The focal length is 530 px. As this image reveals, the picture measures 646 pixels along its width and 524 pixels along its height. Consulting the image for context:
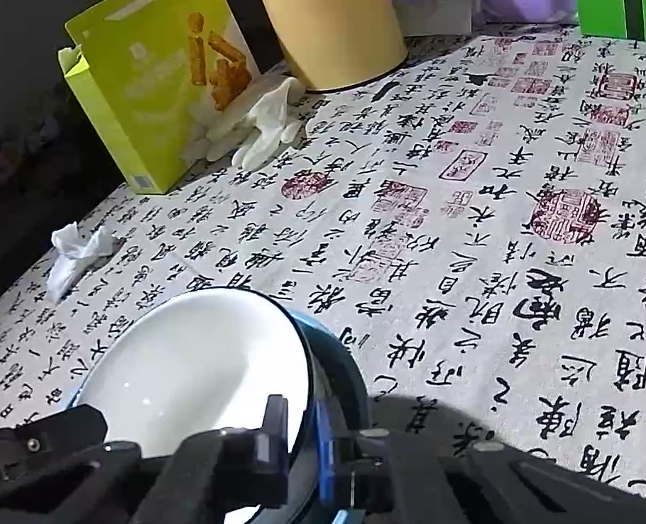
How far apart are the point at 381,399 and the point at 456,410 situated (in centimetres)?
4.0

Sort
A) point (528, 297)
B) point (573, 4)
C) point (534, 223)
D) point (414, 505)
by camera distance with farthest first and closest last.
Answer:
point (573, 4) > point (534, 223) > point (528, 297) > point (414, 505)

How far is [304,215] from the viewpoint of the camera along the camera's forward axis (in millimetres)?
409

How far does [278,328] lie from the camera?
6.35 inches

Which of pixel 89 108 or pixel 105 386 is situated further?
pixel 89 108

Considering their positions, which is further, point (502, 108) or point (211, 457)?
point (502, 108)

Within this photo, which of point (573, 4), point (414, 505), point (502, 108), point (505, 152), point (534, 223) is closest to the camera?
point (414, 505)

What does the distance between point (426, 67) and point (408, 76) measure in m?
0.029

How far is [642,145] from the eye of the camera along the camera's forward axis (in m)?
0.348

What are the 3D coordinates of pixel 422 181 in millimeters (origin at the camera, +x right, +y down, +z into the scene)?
(75, -61, 392)

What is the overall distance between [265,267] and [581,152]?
0.833 feet

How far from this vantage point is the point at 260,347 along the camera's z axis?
0.170 meters

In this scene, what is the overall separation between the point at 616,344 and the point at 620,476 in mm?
74

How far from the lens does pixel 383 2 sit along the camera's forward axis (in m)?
0.539

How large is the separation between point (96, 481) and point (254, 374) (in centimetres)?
9.9

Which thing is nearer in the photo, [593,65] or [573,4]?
[593,65]

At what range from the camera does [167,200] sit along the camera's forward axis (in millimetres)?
508

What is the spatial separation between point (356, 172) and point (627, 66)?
0.303 meters

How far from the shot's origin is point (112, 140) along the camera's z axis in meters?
0.487

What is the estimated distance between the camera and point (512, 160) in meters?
0.382

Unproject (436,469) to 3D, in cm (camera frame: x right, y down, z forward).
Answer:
(1.9, 3.5, 8.2)

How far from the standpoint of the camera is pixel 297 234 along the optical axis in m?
0.392

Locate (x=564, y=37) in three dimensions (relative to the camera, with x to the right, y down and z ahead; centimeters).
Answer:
(28.2, -26.2, 52.9)
